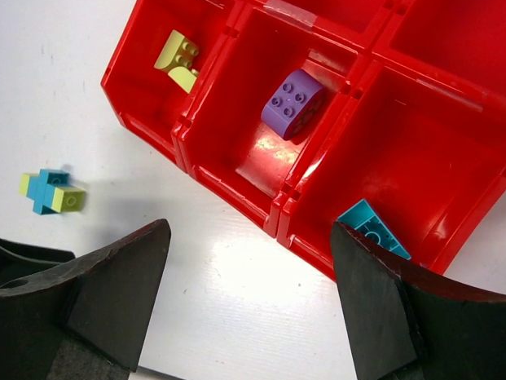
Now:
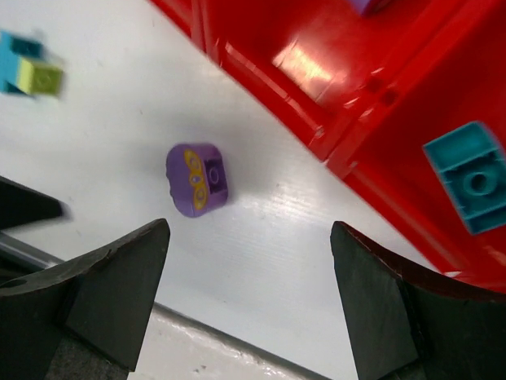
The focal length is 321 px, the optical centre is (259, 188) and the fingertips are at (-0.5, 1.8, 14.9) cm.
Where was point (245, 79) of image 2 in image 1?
[216, 188]
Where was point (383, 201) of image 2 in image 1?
[318, 260]
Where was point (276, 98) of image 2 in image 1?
[237, 199]
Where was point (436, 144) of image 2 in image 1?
[344, 216]
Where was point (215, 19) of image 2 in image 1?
[190, 154]
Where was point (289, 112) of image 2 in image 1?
[247, 207]
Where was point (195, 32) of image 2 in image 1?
[179, 160]
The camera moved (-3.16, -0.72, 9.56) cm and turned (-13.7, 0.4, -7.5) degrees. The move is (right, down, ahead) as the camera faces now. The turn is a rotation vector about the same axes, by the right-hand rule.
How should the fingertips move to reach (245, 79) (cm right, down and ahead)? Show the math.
Match in image 1: (216, 188)
Lens distortion: small
Corrected for the turn = (216, 188) rotated by (13.7, -0.4, 7.5) degrees = (218, 104)
Shift in x = 218 - 245 = -27 px
Pixels from centre = 218 - 259 = -41 px
Depth = (focal length · move right - pixels from centre · move ahead) / shift = (321 · (-3.16) - (-41) · 9.56) / (-27) = (-1014.36 - (-391.96)) / (-27) = -622.4 / (-27) = 23.1 cm
Right of the camera = (x - centre x) · depth / focal length = (245 - 259) · 23.1 / 321 = -1.0 cm
Down from the camera = (y - centre y) · depth / focal length = (79 - 188) · 23.1 / 321 = -7.8 cm
From the fingertips = (right, down, depth) - fingertips = (-1.0, -7.8, 23.1) - (-0.5, 1.8, 14.9) = (-0.5, -9.6, 8.2) cm
Between the fingers? no
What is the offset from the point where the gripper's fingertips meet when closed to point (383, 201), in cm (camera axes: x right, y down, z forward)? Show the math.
Match in image 1: (318, 260)
Lens distortion: small
Corrected for the turn = (318, 260) rotated by (13.7, -0.4, 7.5) degrees = (309, 189)
Shift in x = 309 - 383 = -74 px
Pixels from centre = 309 - 259 = 50 px
Depth = (focal length · move right - pixels from centre · move ahead) / shift = (321 · (-3.16) - 50 · 9.56) / (-74) = (-1014.36 - 478) / (-74) = -1492.36 / (-74) = 20.2 cm
Right of the camera = (x - centre x) · depth / focal length = (383 - 259) · 20.2 / 321 = 7.8 cm
Down from the camera = (y - centre y) · depth / focal length = (201 - 188) · 20.2 / 321 = 0.8 cm
From the fingertips = (right, down, depth) - fingertips = (7.8, 0.8, 20.2) - (-0.5, 1.8, 14.9) = (8.3, -1.0, 5.3) cm
Between the fingers? no
